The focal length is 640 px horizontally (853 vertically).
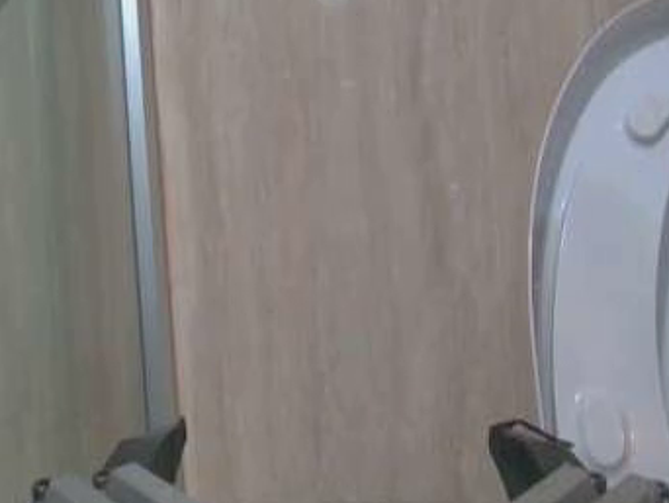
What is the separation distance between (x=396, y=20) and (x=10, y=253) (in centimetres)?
52.4

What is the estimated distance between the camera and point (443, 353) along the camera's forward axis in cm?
80.5

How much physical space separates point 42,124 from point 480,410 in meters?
0.562

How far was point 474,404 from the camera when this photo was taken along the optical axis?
31.43 inches

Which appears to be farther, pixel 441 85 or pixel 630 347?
pixel 441 85

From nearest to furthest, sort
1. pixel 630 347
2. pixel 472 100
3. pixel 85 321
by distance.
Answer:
pixel 630 347
pixel 85 321
pixel 472 100

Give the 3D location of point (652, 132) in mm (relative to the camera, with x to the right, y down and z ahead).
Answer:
(271, -77, 548)

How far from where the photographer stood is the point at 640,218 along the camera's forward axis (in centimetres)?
53.7

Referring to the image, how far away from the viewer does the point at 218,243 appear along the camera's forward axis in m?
0.842

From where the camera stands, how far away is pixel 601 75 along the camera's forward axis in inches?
23.70

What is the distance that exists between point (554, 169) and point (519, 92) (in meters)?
0.275

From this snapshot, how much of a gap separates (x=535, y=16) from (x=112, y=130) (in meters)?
0.559

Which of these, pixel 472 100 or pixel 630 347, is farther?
pixel 472 100

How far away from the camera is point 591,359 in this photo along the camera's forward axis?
50.9cm

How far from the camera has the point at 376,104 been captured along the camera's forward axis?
0.840m

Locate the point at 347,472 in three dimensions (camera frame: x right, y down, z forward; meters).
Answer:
(0.015, 0.207, 0.799)

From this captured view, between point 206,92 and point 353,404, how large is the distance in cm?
36.9

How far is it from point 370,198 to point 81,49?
1.251 feet

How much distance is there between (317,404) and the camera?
0.811 meters

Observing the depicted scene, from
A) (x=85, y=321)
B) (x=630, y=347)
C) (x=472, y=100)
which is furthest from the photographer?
(x=472, y=100)

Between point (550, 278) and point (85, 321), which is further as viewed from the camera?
point (85, 321)

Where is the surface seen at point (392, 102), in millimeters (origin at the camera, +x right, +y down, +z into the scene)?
(75, -148, 839)

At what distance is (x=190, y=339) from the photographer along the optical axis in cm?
83.4
